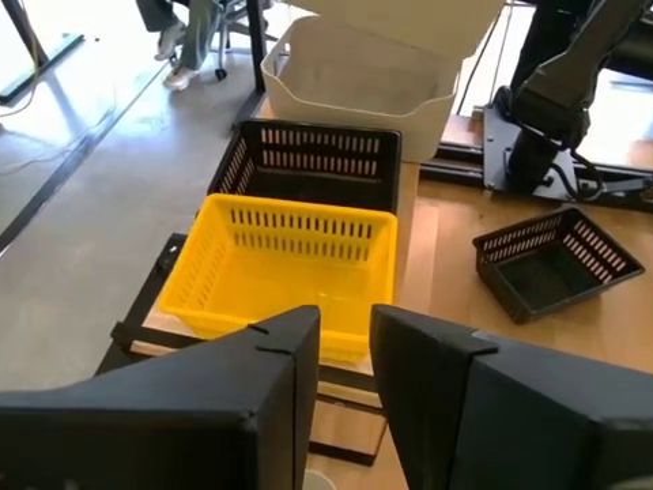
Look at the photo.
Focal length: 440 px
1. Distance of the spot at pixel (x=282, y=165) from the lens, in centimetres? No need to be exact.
~46 cm
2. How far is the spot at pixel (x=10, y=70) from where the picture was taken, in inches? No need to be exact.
~116 in
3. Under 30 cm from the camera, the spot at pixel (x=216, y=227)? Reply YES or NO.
NO
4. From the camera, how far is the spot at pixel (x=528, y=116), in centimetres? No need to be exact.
~60 cm
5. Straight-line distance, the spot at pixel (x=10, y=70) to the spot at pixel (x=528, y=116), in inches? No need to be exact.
~141 in
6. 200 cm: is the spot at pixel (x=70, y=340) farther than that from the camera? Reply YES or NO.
NO
